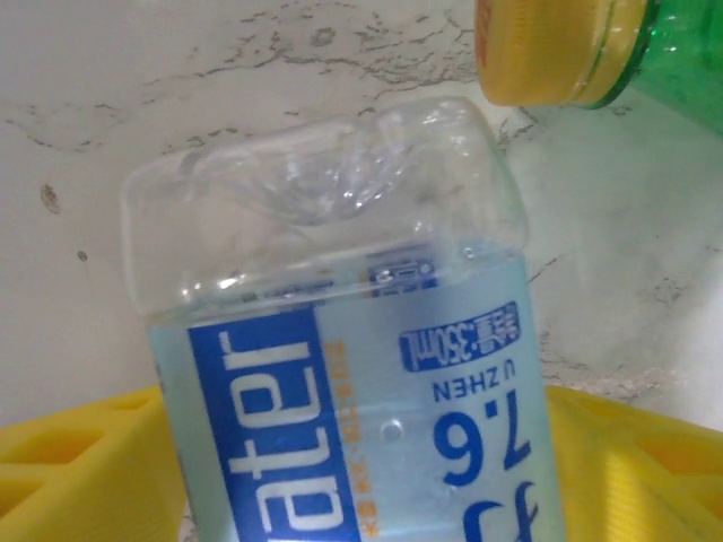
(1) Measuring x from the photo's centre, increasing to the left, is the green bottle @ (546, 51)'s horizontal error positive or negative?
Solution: negative
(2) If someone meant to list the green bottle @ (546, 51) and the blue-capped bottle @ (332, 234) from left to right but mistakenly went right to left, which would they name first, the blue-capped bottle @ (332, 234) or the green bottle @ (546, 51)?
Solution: the green bottle
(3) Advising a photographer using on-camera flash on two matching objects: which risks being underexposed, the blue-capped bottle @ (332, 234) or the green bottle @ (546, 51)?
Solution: the blue-capped bottle
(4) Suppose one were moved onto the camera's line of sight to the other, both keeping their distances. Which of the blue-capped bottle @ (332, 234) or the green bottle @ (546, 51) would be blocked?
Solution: the blue-capped bottle
